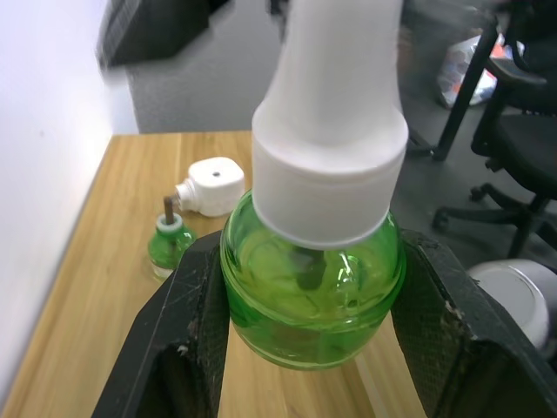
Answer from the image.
(1) What's the as-the-crow-flies distance from the old bottle at (x=169, y=246) to the heater at (x=211, y=186)?
Solution: About 0.080 m.
(2) Camera-to-heater at (x=211, y=186) range?
Solution: About 0.331 m.
(3) From the camera, how far is the old bottle at (x=169, y=246)?
Solution: About 0.275 m.
(4) How far back from the lens is the surface at (x=61, y=397)?
Solution: About 0.222 m.
(5) What's the distance from my viewpoint to the surface at (x=149, y=144)?
Solution: About 0.466 m.
(6) i need the depth for the surface at (x=328, y=240)
Solution: About 0.062 m.
